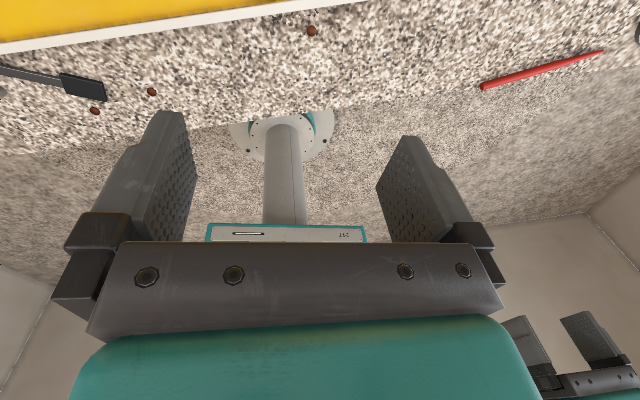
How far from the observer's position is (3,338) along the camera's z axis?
209.6cm

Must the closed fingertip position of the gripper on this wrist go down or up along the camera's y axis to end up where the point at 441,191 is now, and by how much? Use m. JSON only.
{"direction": "down", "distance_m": 0.018}

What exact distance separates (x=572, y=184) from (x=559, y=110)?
37.94 inches

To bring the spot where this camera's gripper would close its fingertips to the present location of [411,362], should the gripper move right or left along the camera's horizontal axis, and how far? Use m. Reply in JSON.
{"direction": "right", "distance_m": 0.030}

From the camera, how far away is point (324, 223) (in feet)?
7.165

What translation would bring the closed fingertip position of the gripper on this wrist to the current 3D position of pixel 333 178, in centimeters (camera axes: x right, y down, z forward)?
(10.1, -12.3, 164.3)

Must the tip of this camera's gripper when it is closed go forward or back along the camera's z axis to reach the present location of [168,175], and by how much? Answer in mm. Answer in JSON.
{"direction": "back", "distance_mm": 38}

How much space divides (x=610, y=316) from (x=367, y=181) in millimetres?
2078

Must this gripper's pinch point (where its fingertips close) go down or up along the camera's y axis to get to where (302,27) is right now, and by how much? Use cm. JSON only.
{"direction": "up", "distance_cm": 25.7}

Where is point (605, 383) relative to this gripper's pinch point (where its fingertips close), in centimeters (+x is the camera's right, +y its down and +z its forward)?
(31.7, 21.8, 15.4)

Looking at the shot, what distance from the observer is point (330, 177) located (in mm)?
1762

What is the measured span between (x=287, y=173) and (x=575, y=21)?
0.839 metres

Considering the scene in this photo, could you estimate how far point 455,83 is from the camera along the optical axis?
1.750 feet

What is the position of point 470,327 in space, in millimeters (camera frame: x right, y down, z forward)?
(36, 31, 63)

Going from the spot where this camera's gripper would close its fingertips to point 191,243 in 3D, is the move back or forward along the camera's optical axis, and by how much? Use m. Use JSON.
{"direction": "back", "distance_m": 0.066}

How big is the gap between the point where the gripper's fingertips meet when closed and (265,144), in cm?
114.1

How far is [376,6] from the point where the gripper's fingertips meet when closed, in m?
0.414

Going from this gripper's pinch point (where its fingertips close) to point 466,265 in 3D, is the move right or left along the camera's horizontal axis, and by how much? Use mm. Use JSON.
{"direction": "right", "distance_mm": 53}

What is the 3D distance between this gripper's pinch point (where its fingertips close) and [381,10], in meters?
0.418

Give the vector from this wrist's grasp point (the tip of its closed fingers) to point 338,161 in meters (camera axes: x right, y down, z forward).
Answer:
(0.127, -0.219, 1.527)
